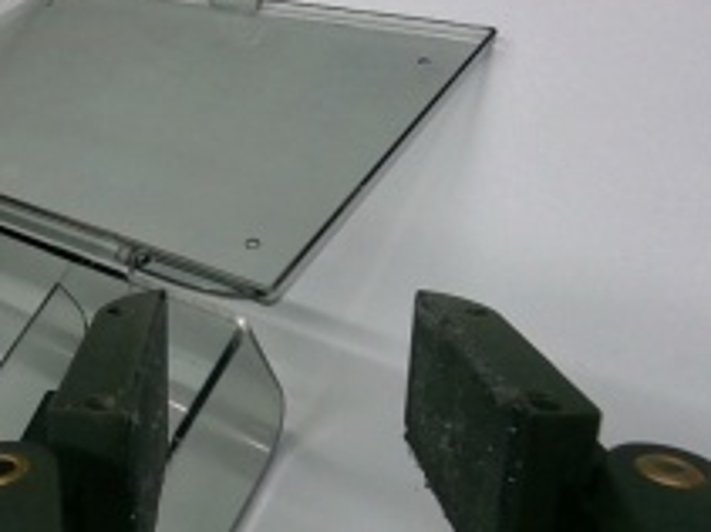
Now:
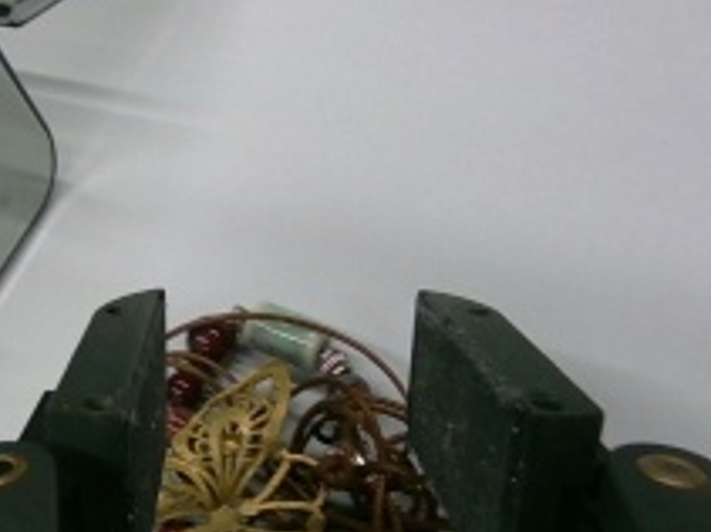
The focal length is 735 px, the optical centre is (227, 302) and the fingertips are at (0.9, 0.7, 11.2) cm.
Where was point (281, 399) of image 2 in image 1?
out of view
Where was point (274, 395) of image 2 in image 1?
out of view
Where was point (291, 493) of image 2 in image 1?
out of view
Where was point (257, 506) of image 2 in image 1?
out of view
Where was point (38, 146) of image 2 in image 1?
[269, 400]
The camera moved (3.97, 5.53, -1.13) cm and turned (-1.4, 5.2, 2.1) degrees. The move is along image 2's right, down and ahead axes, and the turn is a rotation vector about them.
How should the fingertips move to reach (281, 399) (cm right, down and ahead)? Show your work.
In image 1: out of view, so can't triangulate
Depth by eye ≈ 13.2 cm
Right of the camera = (x - centre x) · depth / focal length = (281 - 227) · 13.2 / 735 = 1.0 cm
Down from the camera = (y - centre y) · depth / focal length = (399 - 302) · 13.2 / 735 = 1.7 cm
Offset = (right, down, depth) - fingertips = (1.0, 1.7, 13.2) - (0.9, 0.7, 11.2) = (0.1, 1.0, 2.0) cm
Is that point where the fingertips would close? no
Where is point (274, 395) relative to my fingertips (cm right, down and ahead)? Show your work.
In image 1: out of view, so can't triangulate
Depth by eye ≈ 13.2 cm
Right of the camera = (x - centre x) · depth / focal length = (274 - 227) · 13.2 / 735 = 0.8 cm
Down from the camera = (y - centre y) · depth / focal length = (395 - 302) · 13.2 / 735 = 1.7 cm
Offset = (right, down, depth) - fingertips = (0.8, 1.7, 13.2) - (0.9, 0.7, 11.2) = (-0.1, 1.0, 2.0) cm
Is that point where the fingertips would close? no
